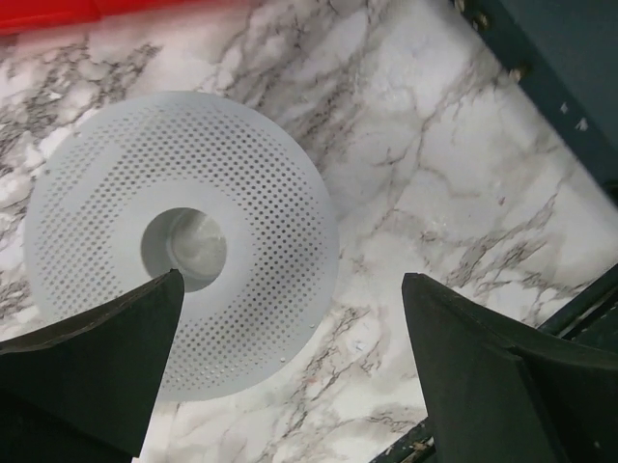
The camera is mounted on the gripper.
* **the white perforated spool @ (157, 153) left/right from fingers:** Left 9.0 cm.
* **tool tip to the white perforated spool @ (157, 153) along axis:** 10.9 cm.
